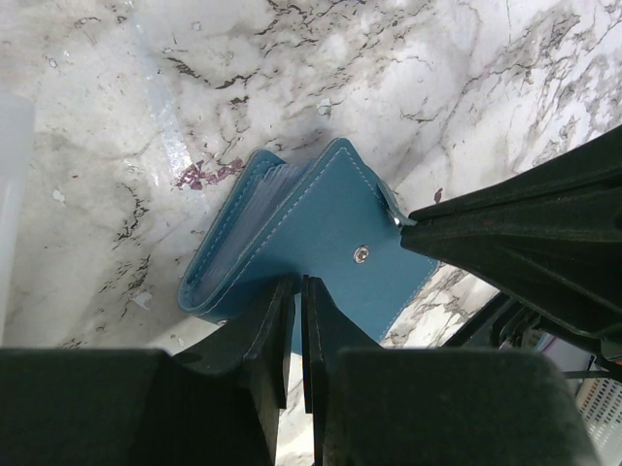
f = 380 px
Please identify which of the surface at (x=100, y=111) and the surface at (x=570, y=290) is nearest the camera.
surface at (x=100, y=111)
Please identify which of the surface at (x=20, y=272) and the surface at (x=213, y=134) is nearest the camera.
surface at (x=20, y=272)
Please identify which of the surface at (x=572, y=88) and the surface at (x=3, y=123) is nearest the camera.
surface at (x=3, y=123)
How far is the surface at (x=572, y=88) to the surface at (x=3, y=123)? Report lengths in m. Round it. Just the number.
0.36
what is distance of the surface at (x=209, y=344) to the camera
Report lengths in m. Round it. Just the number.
0.08
